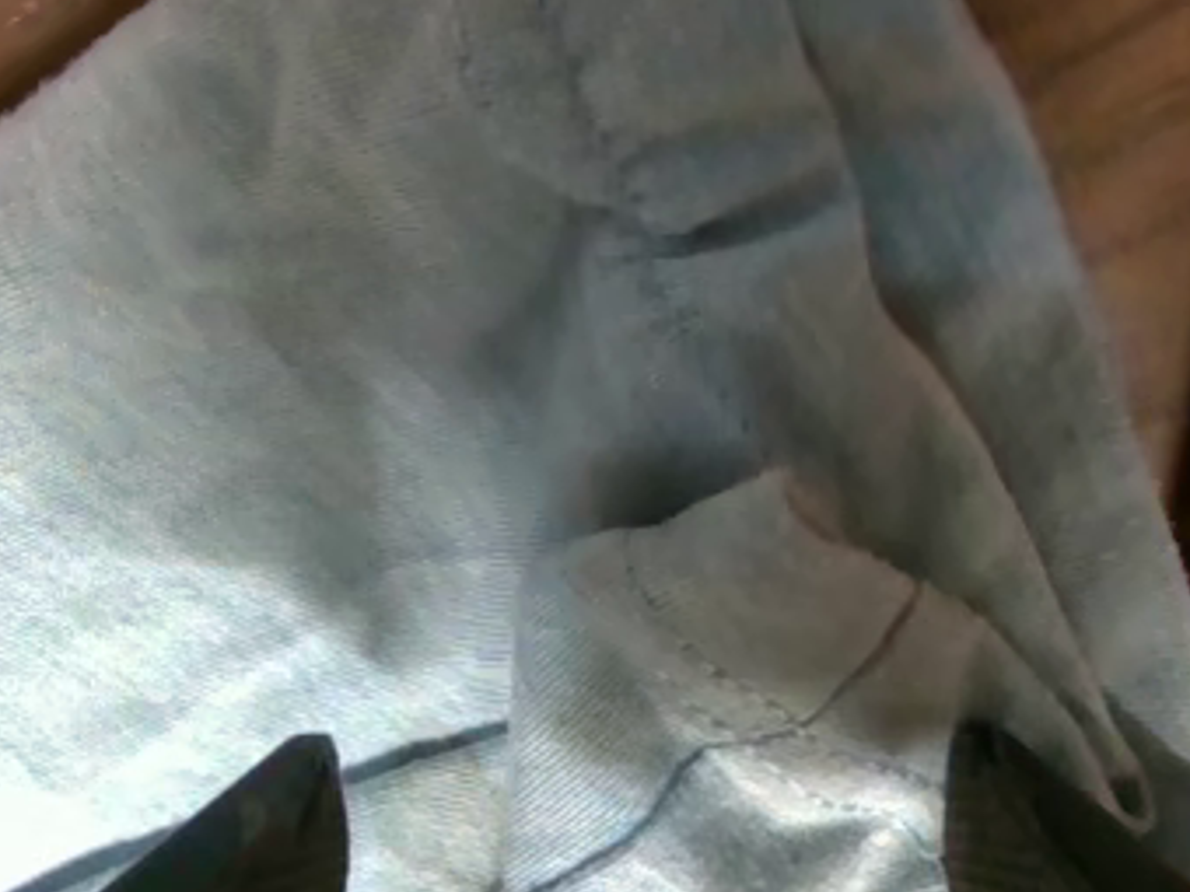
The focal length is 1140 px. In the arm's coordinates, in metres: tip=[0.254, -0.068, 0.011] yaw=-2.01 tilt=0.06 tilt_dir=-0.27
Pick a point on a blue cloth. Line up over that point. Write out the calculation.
Blue cloth: pixel (684, 624)
Spot straight below the gripper: (636, 776)
Offset right in the picture ≈ 0.004 m
Offset up in the picture ≈ 0.015 m
Picture right, in the arm's axes = (cos(yaw), sin(yaw)) = (cos(-2.01), sin(-2.01)) = (-0.425, -0.905)
Picture up, in the arm's axes = (-sin(yaw), cos(yaw)) = (0.905, -0.425)
Move = offset right × picture right + offset up × picture up = 0.004 × (-0.425, -0.905) + 0.015 × (0.905, -0.425) = (0.012, -0.010) m
New position = tip + move = (0.254, -0.068) + (0.012, -0.010) = (0.266, -0.078) m
Length of the move = √(0.012² + (-0.010)²) = 0.016 m
Already lined up (within 0.02 m)? 0.016 < 0.02, so yes
